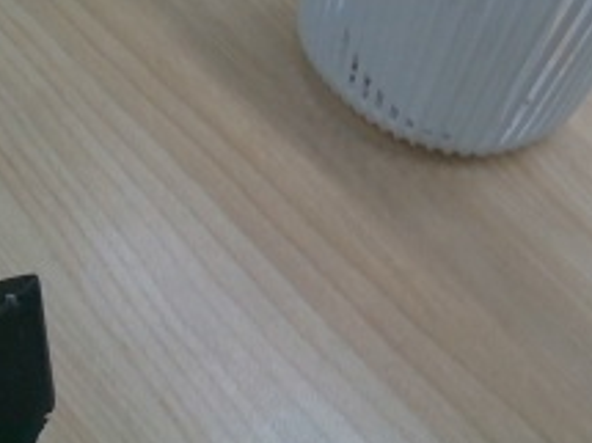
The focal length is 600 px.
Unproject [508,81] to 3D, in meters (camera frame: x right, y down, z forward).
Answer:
(0.069, -0.046, 0.199)

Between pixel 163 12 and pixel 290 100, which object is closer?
pixel 290 100

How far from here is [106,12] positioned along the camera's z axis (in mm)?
270

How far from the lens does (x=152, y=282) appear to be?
18.7cm

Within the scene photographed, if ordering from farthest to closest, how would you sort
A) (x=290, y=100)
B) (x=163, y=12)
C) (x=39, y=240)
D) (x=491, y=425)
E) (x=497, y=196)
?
(x=163, y=12) → (x=290, y=100) → (x=497, y=196) → (x=39, y=240) → (x=491, y=425)

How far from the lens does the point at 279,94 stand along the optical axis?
0.809ft

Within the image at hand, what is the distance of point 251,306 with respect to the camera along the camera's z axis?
18.5cm

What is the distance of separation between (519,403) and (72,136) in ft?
0.583

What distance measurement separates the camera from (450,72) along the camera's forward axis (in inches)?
7.88

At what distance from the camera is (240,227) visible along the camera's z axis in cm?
20.3

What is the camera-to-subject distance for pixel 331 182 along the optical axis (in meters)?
0.220

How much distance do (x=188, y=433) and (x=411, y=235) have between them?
100 millimetres

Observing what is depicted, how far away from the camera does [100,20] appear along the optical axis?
0.874 ft

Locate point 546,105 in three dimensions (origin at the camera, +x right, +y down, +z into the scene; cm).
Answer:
(8.8, -4.0, 21.4)

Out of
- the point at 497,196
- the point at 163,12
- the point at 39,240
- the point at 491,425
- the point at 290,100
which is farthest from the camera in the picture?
the point at 163,12

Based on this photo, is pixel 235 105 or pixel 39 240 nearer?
pixel 39 240

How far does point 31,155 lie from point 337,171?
11.0cm

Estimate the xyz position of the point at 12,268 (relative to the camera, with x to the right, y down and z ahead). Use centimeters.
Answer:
(-8.9, 1.5, 18.5)

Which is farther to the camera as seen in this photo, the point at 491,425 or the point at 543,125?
the point at 543,125

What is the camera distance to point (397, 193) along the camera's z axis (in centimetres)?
22.0

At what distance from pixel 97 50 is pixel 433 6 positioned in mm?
143

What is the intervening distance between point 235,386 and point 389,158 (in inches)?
4.26

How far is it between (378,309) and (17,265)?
11.4 centimetres
